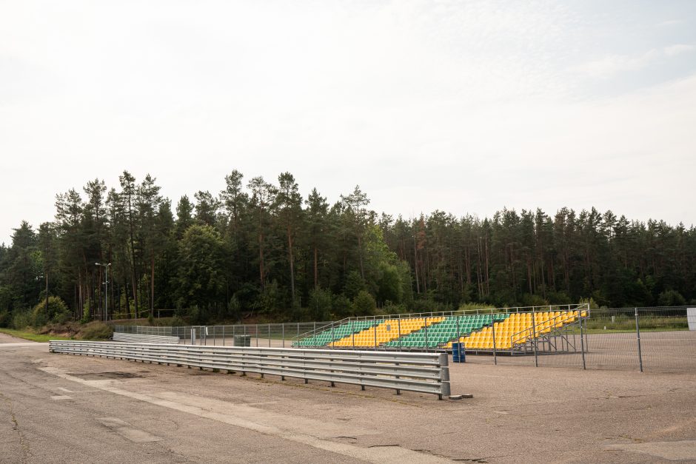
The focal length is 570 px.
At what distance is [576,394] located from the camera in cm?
1314

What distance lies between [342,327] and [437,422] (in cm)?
3082

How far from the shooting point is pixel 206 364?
881 inches

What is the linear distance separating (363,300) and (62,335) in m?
37.7

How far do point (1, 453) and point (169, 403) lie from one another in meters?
5.37

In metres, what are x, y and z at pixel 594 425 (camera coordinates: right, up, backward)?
(4.05, -3.19, -9.39)

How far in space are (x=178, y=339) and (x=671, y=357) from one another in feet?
102

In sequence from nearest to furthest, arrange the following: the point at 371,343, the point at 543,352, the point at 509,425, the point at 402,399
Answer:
1. the point at 509,425
2. the point at 402,399
3. the point at 543,352
4. the point at 371,343

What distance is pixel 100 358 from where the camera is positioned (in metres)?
31.9

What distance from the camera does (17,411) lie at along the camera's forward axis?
12.6m

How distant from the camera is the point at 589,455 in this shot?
24.1 ft

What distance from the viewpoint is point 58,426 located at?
10578 millimetres

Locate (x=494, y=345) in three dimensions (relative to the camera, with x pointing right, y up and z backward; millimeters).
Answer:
(5893, -4595, -23016)

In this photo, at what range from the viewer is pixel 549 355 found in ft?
83.3

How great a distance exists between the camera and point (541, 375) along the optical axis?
17.9 metres

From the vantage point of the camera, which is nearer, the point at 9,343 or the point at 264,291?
the point at 9,343

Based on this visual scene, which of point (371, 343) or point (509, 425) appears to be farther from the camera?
point (371, 343)

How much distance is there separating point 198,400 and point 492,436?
7.90m

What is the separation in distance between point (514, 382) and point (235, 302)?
6327 cm

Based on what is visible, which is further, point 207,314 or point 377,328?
point 207,314

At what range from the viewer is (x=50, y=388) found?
17.2 meters

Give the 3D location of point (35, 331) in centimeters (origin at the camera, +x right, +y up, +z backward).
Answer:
(-4136, -1325, -7569)

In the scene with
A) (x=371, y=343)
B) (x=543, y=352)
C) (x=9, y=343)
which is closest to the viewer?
(x=543, y=352)
